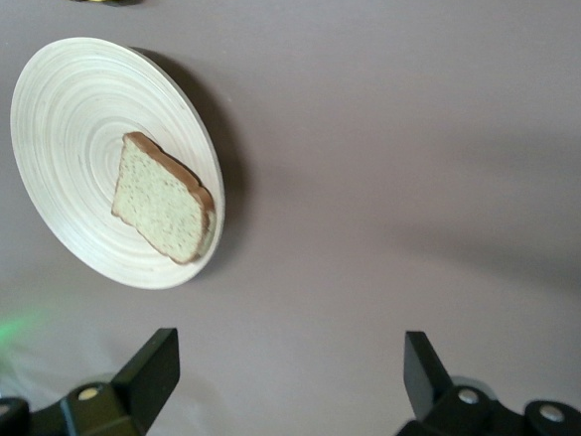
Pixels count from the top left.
**Question:** The plate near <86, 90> is the target. How far do I shift sideways and vertically to align (cm)?
**Answer:** Left: 25.5 centimeters, up: 15.1 centimeters

**Question:** Determine the axial distance between the fingertips and the bread near <160, 198>. I need it in cm.
**Answer:** 27.9 centimeters

**Question:** how far sideways is the bread near <160, 198> from the tool tip
I need it in cm.
**Answer:** Left: 16.9 centimeters

**Question:** How far in front of the tool tip does the plate sit along the gripper's axis, ignoring sideways offset (cm)?
**Answer:** 29.6 centimeters

**Question:** In the wrist camera's image, what's the vertical gap between the bread near <160, 198> and the gripper's pointing direction (cm)?
**Answer:** Up: 2.9 centimeters

